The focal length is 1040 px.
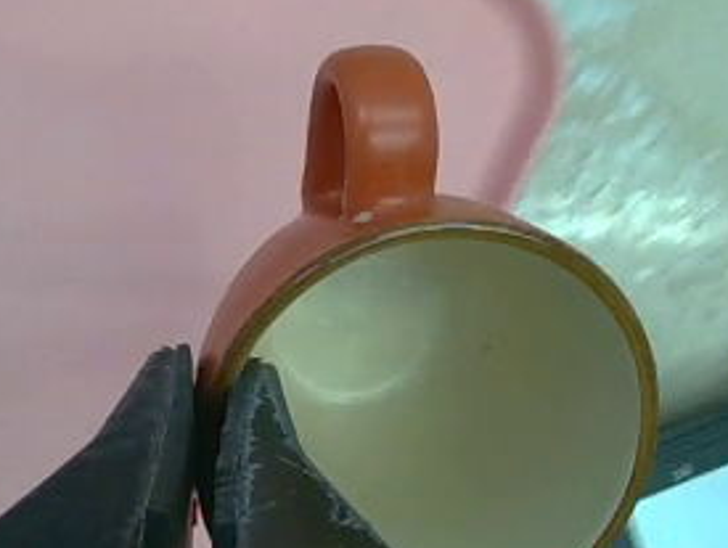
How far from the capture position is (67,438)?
27.1 centimetres

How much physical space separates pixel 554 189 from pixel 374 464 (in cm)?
16.1

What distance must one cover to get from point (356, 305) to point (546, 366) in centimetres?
2.9

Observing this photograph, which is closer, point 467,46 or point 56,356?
point 56,356

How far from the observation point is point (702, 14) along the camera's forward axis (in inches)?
12.32

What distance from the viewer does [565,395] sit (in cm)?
15.3

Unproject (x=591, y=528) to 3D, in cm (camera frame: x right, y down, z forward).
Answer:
(3.2, 3.6, 15.3)

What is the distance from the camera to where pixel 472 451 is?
16.0 centimetres

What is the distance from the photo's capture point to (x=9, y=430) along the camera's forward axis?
0.268 metres

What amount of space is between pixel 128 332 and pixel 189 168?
0.156 feet

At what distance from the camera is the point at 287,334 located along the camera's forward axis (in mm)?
152

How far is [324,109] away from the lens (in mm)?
147

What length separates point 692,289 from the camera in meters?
0.310

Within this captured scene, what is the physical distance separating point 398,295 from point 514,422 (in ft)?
0.085

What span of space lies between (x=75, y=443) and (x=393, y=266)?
152 mm

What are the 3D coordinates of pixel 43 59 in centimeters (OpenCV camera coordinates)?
(-8.7, -5.8, 27.2)

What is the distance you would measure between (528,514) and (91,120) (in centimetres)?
17.1

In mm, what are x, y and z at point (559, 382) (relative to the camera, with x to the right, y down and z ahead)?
(28, 15, 153)

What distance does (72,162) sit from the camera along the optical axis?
0.896ft
